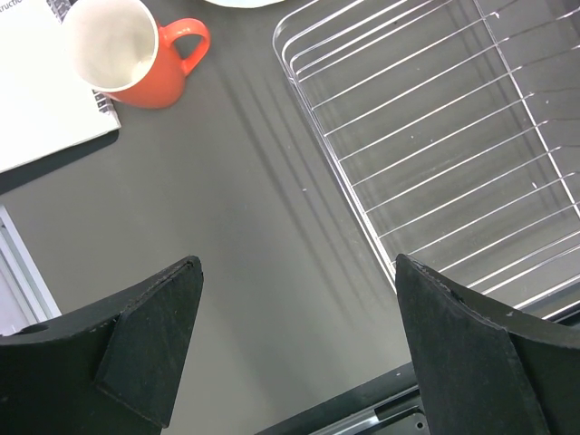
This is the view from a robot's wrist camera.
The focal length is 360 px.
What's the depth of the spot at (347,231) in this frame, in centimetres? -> The camera is 39.1 cm from the spot at (347,231).
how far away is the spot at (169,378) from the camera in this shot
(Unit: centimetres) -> The spot at (169,378) sits about 11.3 cm away.
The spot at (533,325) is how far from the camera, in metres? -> Its depth is about 0.075 m.
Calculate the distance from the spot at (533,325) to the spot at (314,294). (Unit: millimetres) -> roughly 329 mm
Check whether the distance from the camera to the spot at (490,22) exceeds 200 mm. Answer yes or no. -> Yes
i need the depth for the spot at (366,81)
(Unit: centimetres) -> It's roughly 38.0 cm from the lens.
